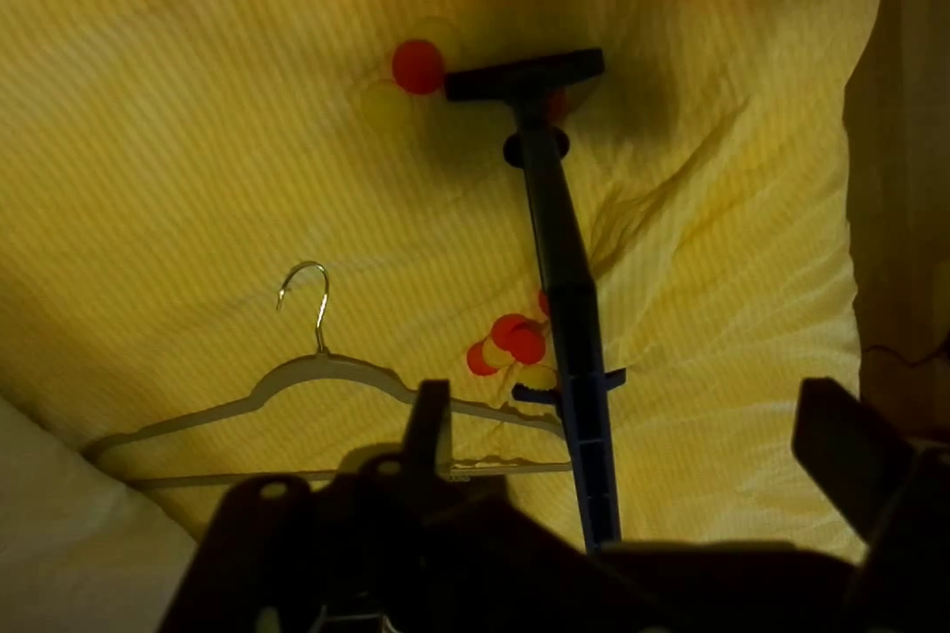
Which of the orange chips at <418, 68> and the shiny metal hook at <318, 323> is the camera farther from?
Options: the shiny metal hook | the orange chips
the shiny metal hook
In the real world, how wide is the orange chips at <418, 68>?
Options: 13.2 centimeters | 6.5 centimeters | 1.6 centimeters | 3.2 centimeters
3.2 centimeters
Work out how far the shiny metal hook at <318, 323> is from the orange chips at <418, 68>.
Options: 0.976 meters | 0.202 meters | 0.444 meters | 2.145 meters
0.202 meters
